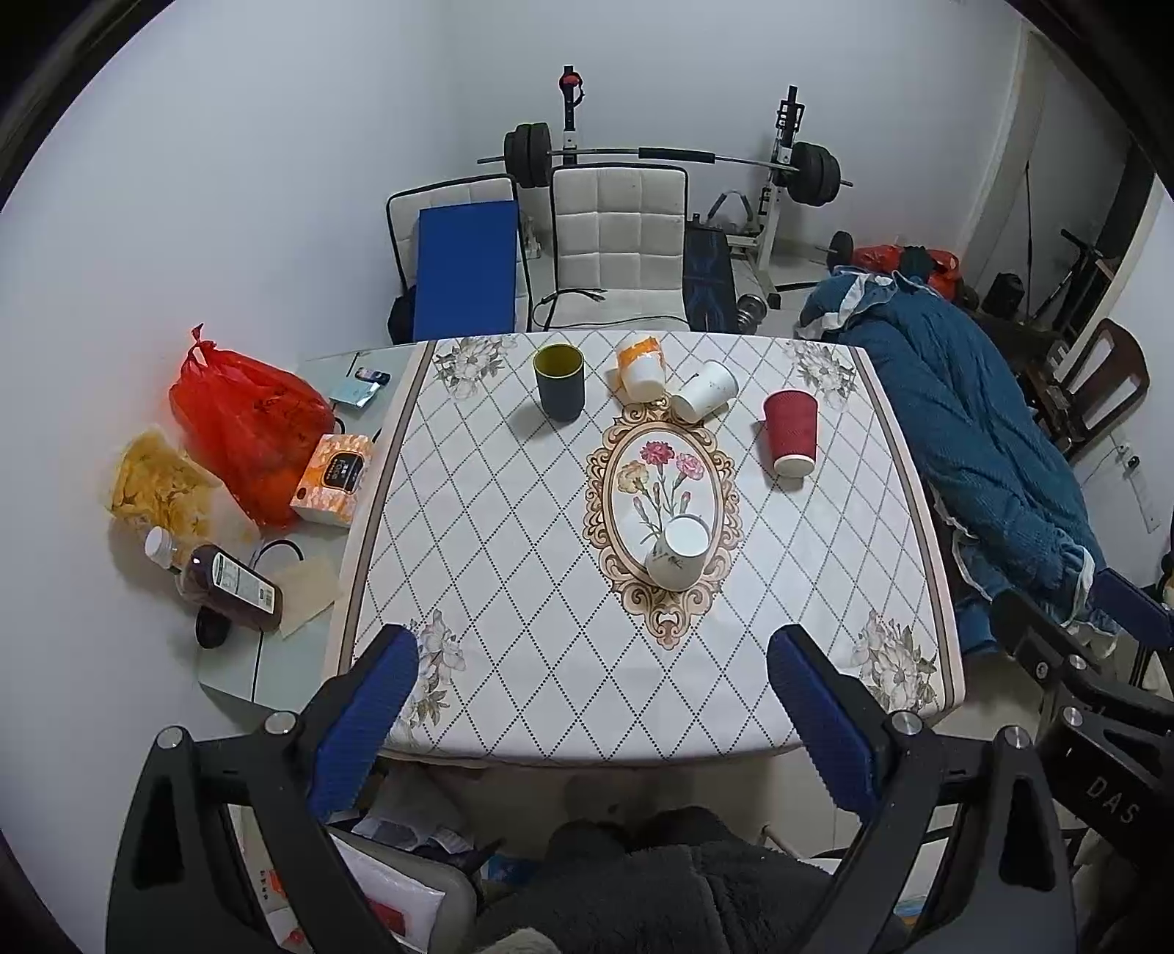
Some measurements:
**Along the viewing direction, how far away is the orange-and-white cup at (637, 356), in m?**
About 0.661m.

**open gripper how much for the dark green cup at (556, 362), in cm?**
About 6.5cm.

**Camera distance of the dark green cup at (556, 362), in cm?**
About 63.9cm.

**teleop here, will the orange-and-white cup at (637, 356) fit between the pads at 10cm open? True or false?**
True.

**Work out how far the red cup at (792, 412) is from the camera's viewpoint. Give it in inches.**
About 23.4in.

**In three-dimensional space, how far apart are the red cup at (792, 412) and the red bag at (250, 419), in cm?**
About 80.4cm.

